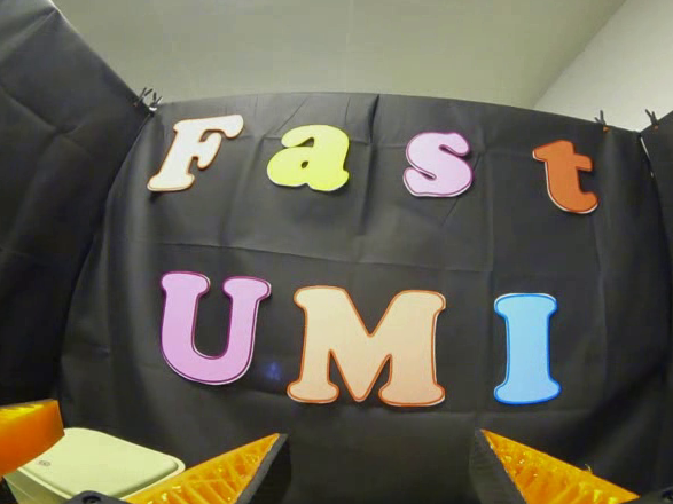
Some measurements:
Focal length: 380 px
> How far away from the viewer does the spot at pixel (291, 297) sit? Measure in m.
About 0.91 meters.
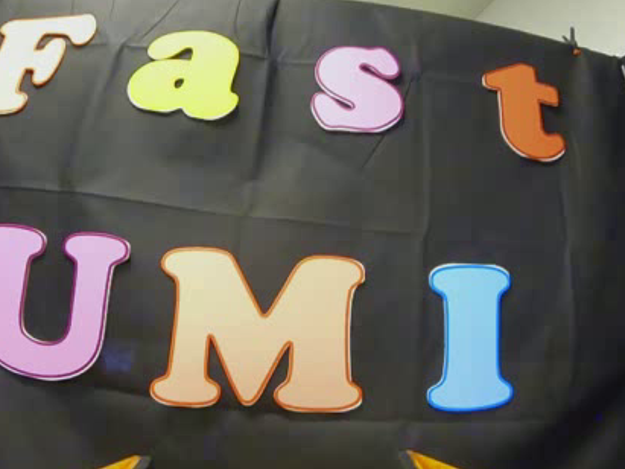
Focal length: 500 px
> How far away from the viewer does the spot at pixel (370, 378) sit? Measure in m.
About 0.83 meters.
